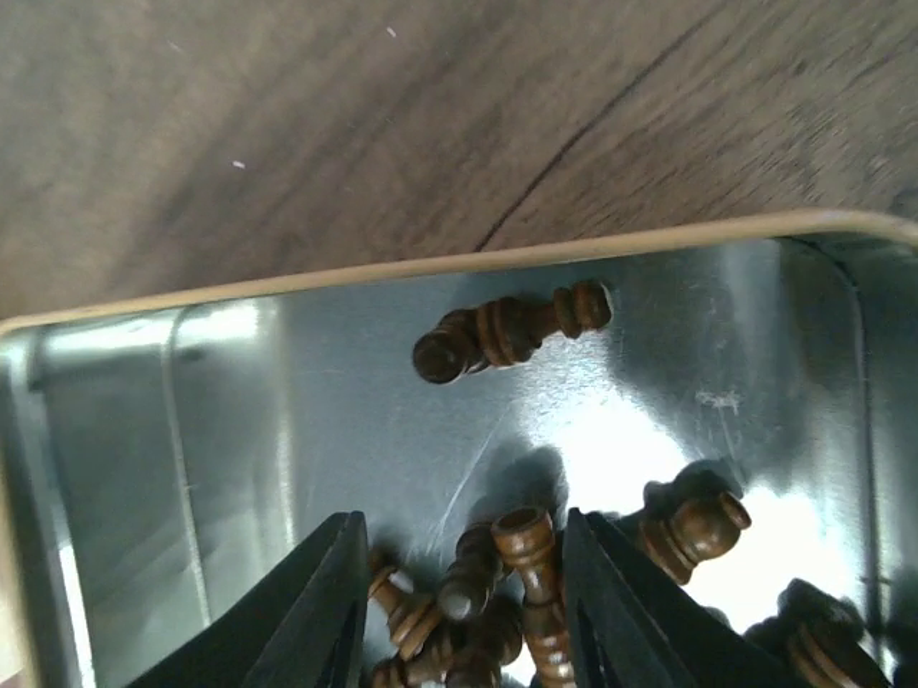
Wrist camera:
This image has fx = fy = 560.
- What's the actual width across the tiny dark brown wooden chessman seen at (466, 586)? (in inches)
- ~0.4 in
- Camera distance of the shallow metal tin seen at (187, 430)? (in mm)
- ~177 mm
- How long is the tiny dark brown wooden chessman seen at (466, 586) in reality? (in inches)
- ~0.8 in
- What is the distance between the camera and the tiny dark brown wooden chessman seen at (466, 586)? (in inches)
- ~4.8 in
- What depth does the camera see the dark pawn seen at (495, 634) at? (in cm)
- ~13.0 cm
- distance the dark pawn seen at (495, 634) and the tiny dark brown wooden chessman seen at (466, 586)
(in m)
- ~0.018 m
